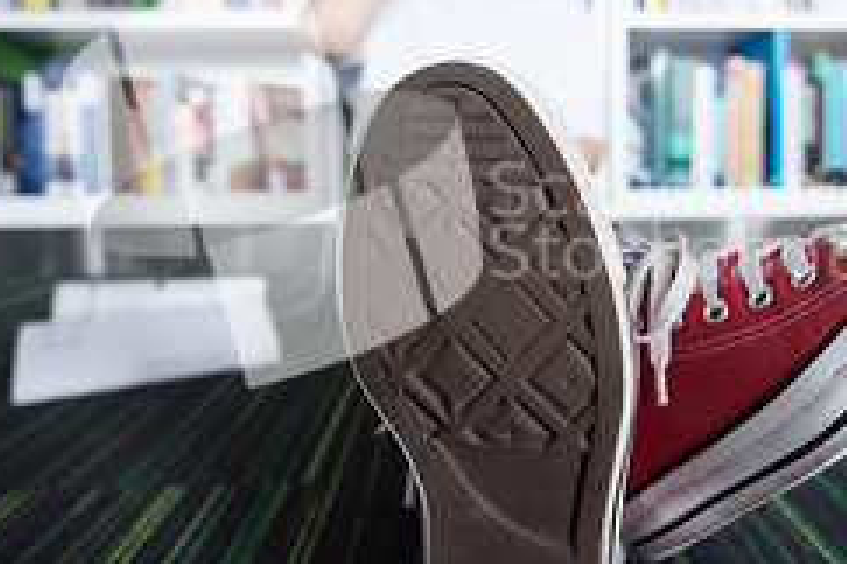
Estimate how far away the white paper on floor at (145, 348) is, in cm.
106.3
